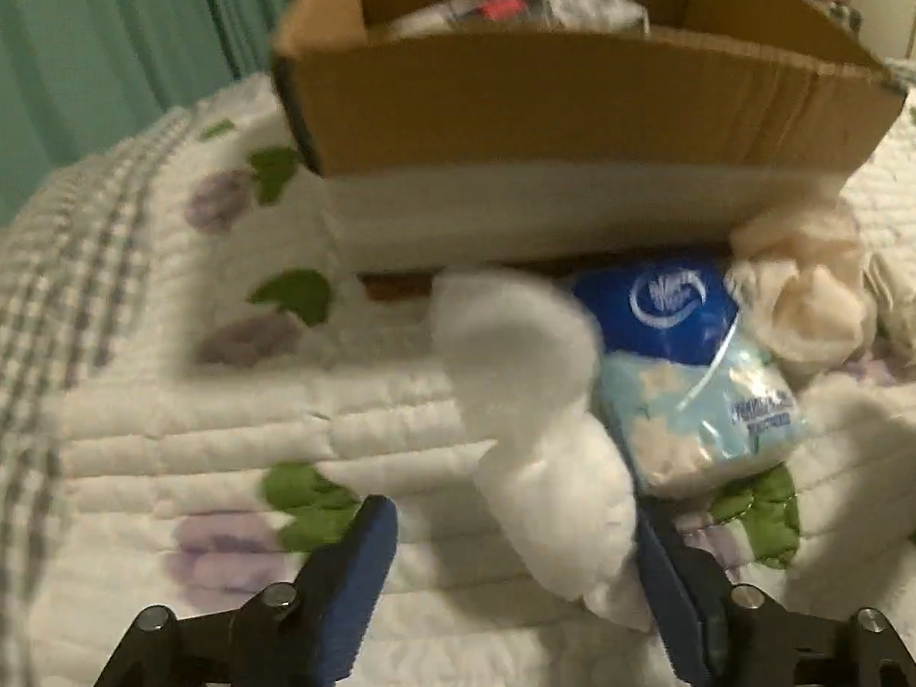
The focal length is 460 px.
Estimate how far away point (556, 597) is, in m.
0.108
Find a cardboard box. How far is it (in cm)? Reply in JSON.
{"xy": [495, 142], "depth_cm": 10.8}
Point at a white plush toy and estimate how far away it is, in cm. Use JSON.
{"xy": [515, 344], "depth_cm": 9.4}
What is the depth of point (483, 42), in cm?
8.0
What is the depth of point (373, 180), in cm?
11.3
